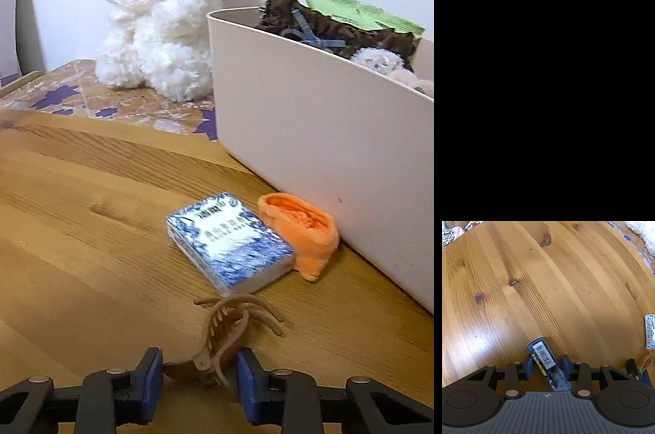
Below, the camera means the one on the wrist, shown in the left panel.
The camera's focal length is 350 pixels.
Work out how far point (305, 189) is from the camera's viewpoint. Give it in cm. 22
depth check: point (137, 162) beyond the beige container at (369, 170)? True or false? true
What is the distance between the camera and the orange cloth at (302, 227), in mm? 193
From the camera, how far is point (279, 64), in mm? 180
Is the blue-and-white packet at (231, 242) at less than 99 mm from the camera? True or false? false
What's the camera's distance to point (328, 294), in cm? 20
